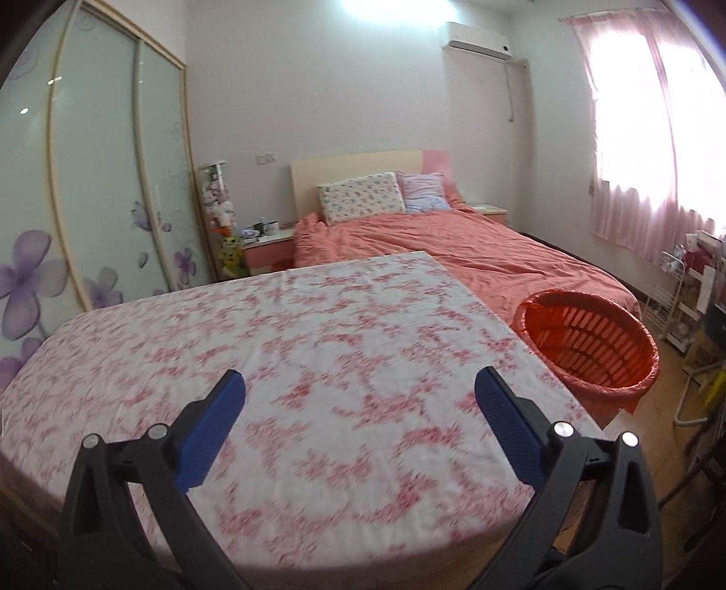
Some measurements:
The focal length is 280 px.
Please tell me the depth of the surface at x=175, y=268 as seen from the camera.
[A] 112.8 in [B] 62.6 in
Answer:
B
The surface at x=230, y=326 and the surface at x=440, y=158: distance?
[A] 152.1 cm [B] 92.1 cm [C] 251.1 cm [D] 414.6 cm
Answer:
C
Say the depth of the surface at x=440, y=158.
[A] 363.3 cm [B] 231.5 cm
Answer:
B
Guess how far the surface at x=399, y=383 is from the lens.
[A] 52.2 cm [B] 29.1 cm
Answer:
B
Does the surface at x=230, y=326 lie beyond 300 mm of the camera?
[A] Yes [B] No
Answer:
A
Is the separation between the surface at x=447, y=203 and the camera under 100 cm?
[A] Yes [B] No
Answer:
B
